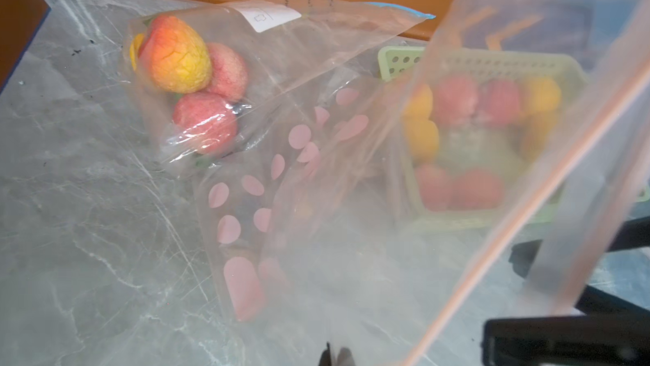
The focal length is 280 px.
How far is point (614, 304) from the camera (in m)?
0.125
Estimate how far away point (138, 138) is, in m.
0.330
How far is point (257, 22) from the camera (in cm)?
27.0
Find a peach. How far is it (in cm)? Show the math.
Pixel: (173, 51)
Endpoints: (148, 73), (201, 38)
Size in pixels = √((201 − 148)² + (73 − 38)²) = 64 px
Physical size ≈ 5.8 cm
Depth = focal length × physical size / size in pixels = 280 × 5.8 / 64 = 25.4 cm
